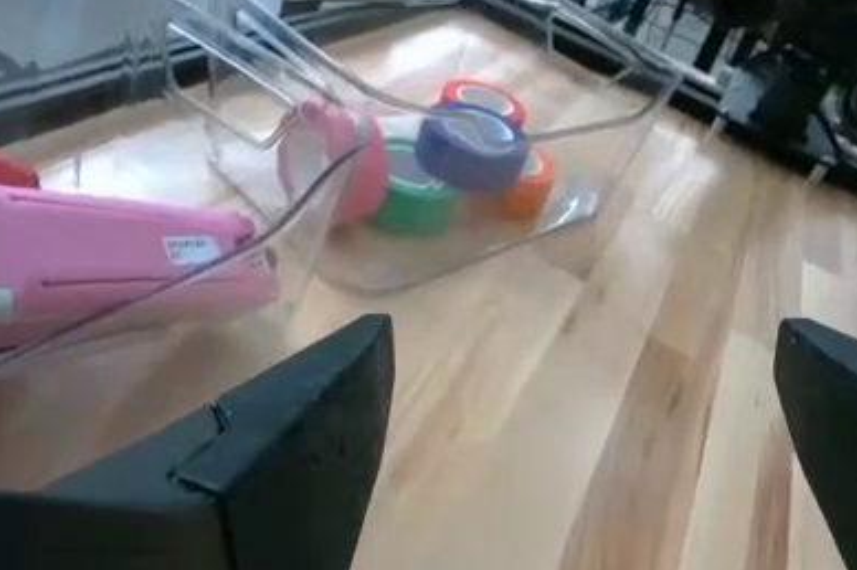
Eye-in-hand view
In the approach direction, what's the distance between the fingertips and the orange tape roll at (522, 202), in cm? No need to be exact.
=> 33
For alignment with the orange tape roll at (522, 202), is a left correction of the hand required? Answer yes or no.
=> yes
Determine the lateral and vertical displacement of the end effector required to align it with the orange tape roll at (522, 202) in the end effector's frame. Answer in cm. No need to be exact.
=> 1 left / 7 down
